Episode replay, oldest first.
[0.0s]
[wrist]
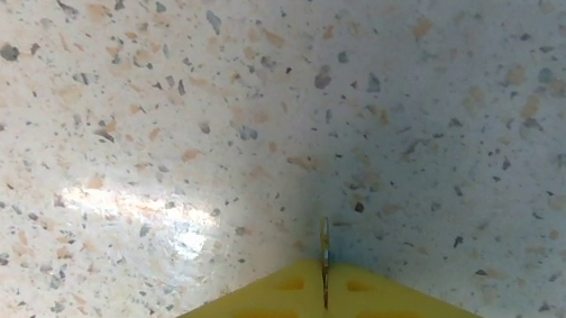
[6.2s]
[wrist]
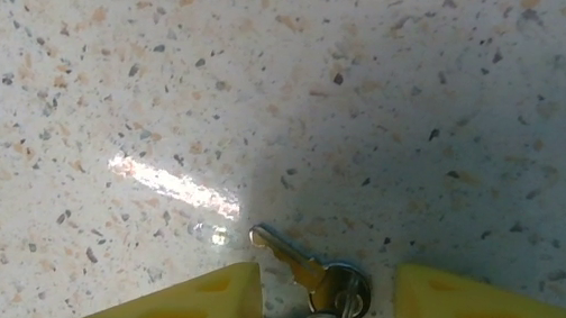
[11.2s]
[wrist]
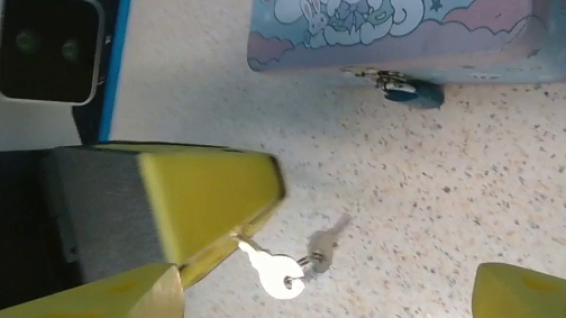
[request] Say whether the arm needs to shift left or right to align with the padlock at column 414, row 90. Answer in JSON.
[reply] {"value": "right"}
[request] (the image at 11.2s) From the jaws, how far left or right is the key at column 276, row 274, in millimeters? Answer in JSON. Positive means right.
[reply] {"right_mm": -15}
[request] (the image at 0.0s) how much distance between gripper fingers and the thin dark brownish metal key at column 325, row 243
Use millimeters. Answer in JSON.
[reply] {"value_mm": 9}
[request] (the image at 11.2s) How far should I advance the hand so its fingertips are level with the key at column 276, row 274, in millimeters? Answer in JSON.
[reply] {"value_mm": 36}
